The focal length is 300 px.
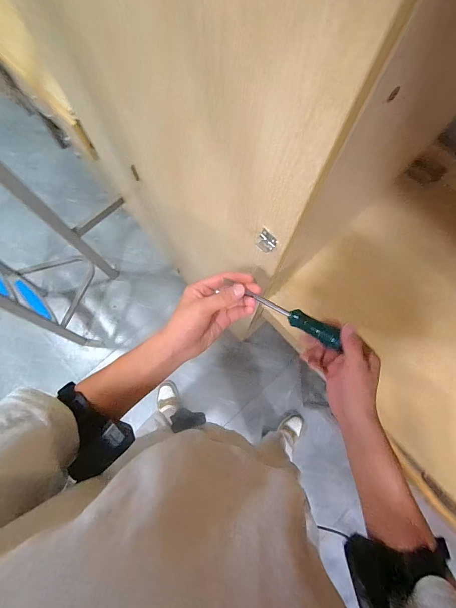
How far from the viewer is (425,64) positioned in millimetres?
655

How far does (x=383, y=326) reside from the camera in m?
0.67

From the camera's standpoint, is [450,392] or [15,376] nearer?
[450,392]

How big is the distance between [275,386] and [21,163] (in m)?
1.73

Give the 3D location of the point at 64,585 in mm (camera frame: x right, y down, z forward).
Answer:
(-86, 147, 155)

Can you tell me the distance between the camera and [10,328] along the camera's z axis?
1353 mm

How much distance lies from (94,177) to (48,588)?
5.095 ft

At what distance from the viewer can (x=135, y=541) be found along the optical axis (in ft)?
0.64

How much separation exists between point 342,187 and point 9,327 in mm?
1476

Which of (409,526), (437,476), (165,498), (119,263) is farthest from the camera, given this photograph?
(119,263)

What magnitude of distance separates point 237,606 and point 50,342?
1.43 m

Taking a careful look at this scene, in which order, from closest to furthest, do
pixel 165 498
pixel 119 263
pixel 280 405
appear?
pixel 165 498 → pixel 280 405 → pixel 119 263

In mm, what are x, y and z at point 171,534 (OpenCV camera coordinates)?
(-40, 164, 211)

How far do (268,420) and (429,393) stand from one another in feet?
2.48

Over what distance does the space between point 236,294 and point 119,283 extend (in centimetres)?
120.0

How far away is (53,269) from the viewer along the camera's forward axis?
1.38 metres

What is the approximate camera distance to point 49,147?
5.116 ft

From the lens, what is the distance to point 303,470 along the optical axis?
121.3 centimetres

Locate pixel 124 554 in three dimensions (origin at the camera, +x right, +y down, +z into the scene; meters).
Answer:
(-0.064, 0.154, 0.183)

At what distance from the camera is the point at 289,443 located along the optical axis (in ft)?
3.97

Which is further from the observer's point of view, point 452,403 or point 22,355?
point 22,355

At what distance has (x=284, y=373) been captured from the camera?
4.344 feet

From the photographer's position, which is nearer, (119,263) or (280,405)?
(280,405)
